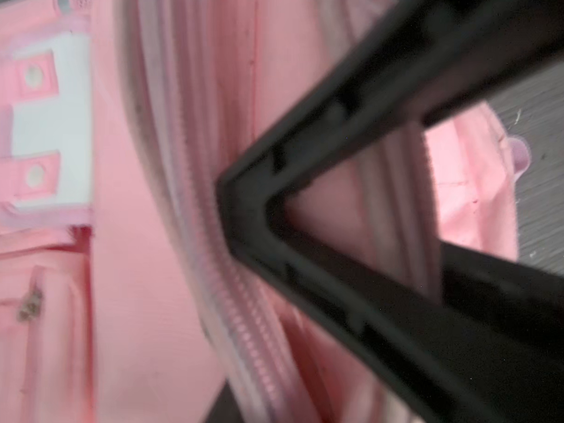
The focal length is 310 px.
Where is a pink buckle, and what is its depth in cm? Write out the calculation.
Location: (11, 179)
Edges: (13, 157), (18, 199)
Apparent size = sqrt((18 - 13)^2 + (199 - 157)^2) = 42 px
Real size ≈ 2.6 cm
Distance from the camera = focal length * real size / apparent size = 310 * 2.6 / 42 = 19.2 cm
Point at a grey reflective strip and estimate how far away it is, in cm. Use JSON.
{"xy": [64, 5], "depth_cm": 22.5}
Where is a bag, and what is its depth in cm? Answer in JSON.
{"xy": [46, 273], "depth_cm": 16.6}
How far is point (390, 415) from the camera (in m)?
0.063
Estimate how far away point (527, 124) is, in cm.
27.4
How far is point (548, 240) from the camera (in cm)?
25.4
